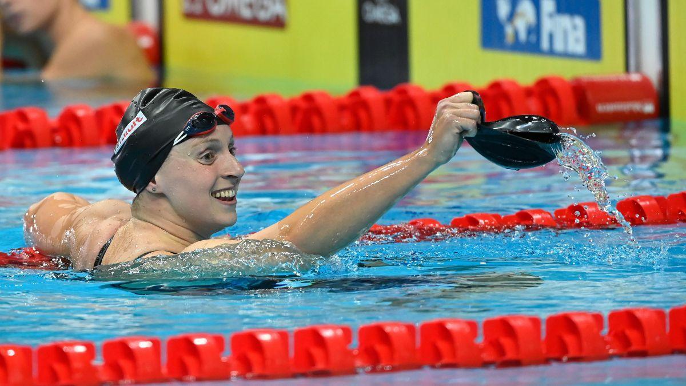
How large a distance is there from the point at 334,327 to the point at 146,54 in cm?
2121

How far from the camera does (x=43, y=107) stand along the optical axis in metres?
20.2

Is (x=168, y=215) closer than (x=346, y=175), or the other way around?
(x=168, y=215)

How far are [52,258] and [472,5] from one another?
36.6ft

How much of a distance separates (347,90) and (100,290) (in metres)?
14.9

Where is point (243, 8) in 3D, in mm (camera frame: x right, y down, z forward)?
(-1115, -2057, 24719)

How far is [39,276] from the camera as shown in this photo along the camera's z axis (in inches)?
294

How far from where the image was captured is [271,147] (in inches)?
608

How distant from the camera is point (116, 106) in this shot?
16.2 metres

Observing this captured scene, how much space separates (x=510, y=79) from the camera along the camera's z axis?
1767 centimetres

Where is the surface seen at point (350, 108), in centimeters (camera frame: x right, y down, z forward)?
(6, -65, 1703)

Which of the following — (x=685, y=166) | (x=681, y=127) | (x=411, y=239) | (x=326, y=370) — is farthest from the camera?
(x=681, y=127)

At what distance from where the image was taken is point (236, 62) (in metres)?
25.5

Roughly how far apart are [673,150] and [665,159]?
691 millimetres

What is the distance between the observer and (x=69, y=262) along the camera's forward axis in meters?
7.92

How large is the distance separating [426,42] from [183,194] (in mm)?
13209

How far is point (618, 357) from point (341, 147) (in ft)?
30.9

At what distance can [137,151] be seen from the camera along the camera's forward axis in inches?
274

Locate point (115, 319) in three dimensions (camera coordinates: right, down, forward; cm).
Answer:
(-65, 36, 629)

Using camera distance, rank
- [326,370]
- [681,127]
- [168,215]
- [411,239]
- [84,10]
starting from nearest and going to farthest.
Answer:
[326,370] → [168,215] → [411,239] → [681,127] → [84,10]

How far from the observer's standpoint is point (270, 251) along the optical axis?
673 cm
